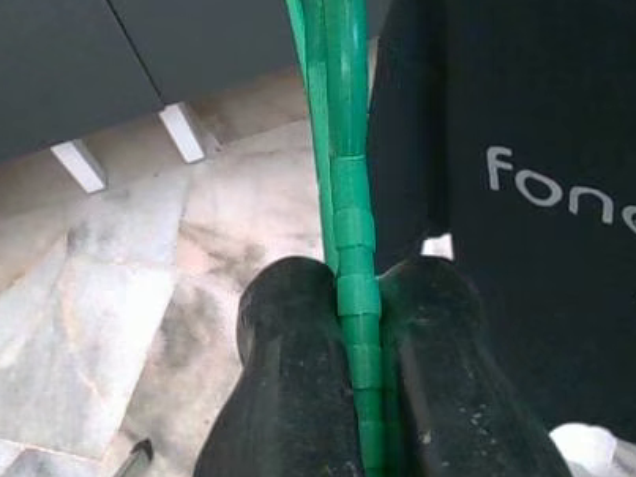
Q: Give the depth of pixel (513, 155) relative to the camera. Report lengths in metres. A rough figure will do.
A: In camera coordinates, pixel (513, 155) has a depth of 0.34 metres.
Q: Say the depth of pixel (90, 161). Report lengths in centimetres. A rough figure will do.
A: Measured from the camera, pixel (90, 161) is 108 centimetres away.
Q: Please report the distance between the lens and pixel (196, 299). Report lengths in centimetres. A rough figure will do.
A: Measured from the camera, pixel (196, 299) is 98 centimetres away.
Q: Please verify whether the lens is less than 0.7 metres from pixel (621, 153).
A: Yep.
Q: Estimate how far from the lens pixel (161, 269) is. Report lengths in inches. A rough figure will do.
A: Pixel (161, 269) is at a depth of 40 inches.
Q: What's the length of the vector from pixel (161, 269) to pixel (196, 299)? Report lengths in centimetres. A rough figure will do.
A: Pixel (161, 269) and pixel (196, 299) sit about 9 centimetres from each other.
